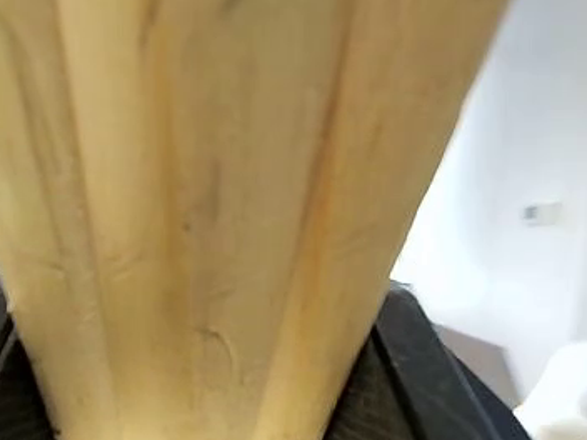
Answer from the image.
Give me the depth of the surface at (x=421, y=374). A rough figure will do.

The surface at (x=421, y=374) sits about 0.06 meters away.

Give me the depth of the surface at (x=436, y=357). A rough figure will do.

The surface at (x=436, y=357) sits about 0.07 meters away.

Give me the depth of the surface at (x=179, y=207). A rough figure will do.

The surface at (x=179, y=207) sits about 0.05 meters away.

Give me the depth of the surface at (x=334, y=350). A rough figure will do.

The surface at (x=334, y=350) sits about 0.07 meters away.

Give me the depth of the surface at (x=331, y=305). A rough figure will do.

The surface at (x=331, y=305) sits about 0.06 meters away.

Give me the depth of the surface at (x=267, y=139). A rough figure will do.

The surface at (x=267, y=139) sits about 0.05 meters away.

